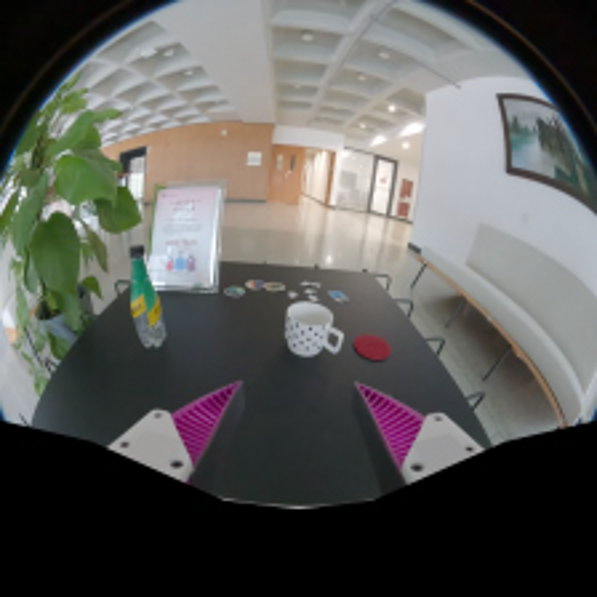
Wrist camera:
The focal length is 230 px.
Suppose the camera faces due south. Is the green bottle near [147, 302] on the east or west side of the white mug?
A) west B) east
B
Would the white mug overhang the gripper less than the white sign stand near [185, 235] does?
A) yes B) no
A
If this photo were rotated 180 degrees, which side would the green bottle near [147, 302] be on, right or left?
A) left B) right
B
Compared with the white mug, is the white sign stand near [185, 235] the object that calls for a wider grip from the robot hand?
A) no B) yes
B
